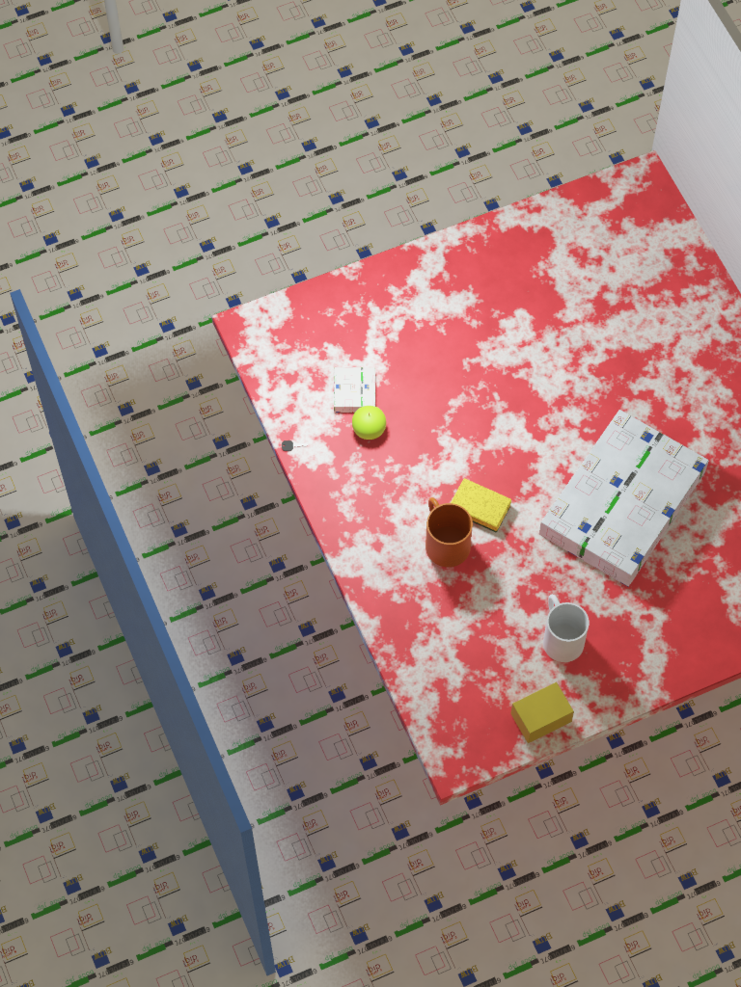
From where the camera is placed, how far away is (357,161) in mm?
5367

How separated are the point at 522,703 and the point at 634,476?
0.511 m

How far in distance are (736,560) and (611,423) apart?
0.355 meters

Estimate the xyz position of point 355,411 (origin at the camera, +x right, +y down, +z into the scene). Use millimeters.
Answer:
(-29, -161, 4315)

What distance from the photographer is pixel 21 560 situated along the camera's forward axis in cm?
490.1

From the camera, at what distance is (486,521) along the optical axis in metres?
4.189

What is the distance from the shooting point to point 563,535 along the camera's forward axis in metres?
4.144

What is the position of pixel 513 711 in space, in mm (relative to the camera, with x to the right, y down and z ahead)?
(261, 398, 4017)

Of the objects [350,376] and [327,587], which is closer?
[350,376]

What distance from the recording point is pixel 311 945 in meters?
4.521

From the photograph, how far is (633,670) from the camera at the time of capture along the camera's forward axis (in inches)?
160.80

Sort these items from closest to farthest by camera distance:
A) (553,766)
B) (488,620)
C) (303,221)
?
(488,620) < (553,766) < (303,221)

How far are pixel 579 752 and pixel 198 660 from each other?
2.775 feet

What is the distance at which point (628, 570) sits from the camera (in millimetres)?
4112

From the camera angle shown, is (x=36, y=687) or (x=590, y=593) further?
(x=36, y=687)

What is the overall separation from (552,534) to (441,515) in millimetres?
214

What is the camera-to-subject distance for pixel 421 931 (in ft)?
14.870

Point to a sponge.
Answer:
(482, 504)
